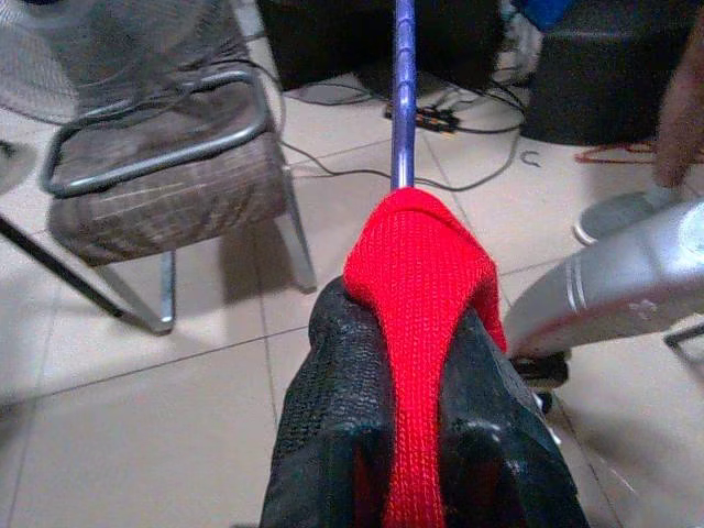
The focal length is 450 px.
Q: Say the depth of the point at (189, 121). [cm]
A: 86.2 cm
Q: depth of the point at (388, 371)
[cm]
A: 6.2 cm
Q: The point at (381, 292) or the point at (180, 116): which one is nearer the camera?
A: the point at (381, 292)
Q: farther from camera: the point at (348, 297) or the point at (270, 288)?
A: the point at (270, 288)
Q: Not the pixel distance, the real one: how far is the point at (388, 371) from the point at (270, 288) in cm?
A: 105.5 cm
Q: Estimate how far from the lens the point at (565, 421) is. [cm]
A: 81.9 cm
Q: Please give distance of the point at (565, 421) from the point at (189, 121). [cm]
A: 91.5 cm
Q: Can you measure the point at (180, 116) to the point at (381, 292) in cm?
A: 92.8 cm
